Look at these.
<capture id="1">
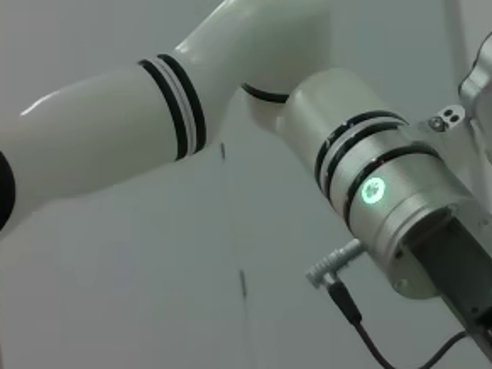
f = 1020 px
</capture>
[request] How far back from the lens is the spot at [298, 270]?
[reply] The depth is 1.39 metres.
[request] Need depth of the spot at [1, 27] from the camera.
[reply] 1.42 metres, roughly.
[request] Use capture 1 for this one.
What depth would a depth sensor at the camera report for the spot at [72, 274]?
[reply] Depth: 1.41 metres.
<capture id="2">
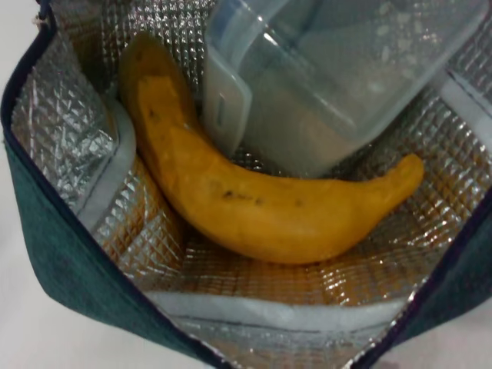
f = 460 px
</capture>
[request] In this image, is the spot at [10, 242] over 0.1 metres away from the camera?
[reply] yes
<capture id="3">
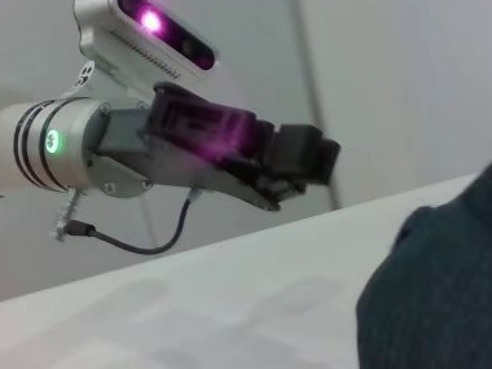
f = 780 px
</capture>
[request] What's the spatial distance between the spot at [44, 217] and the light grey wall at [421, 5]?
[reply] Approximately 0.79 metres.
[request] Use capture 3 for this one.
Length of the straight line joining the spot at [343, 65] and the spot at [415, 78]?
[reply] My estimate is 0.21 metres.
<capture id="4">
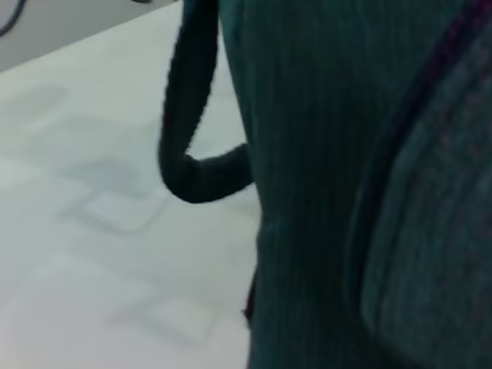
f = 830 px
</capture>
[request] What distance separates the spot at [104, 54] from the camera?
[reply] That's 0.68 metres.
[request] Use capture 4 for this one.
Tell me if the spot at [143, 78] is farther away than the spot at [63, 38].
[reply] no
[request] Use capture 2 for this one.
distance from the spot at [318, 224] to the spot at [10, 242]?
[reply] It comes to 0.20 metres.
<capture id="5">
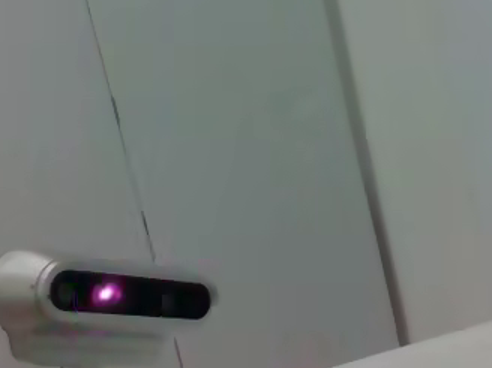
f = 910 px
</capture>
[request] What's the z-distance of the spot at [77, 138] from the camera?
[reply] It's 1.30 metres away.
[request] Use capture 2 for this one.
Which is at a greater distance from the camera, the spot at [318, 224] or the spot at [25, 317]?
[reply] The farther one is the spot at [25, 317].
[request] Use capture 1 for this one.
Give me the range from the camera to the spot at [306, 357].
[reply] The spot at [306, 357] sits about 1.38 metres away.
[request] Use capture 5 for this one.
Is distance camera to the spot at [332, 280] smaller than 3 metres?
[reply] yes
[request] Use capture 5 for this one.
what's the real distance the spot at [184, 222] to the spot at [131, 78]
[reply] Estimated: 0.22 metres.
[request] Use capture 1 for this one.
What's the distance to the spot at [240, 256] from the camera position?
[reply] I'd say 1.39 metres.
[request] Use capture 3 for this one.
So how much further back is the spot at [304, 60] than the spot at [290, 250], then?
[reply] That's about 0.56 metres.
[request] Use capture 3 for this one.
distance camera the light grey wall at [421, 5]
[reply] Looks like 0.88 metres.
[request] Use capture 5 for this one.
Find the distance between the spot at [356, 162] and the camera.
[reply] Roughly 1.32 metres.
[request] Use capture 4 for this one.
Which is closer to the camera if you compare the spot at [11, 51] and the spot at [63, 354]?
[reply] I'd say the spot at [63, 354].
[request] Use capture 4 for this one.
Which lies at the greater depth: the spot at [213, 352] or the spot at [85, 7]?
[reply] the spot at [85, 7]
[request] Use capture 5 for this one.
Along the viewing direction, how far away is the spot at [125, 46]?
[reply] About 1.29 metres.
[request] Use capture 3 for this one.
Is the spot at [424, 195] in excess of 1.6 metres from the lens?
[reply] no
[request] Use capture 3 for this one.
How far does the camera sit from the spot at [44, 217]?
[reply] Roughly 1.38 metres from the viewpoint.
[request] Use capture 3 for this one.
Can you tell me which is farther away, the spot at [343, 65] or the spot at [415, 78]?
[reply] That's the spot at [343, 65].
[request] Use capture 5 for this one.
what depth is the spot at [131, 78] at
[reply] Roughly 1.29 metres.
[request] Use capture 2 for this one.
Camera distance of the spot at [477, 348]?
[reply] Depth: 0.23 metres.
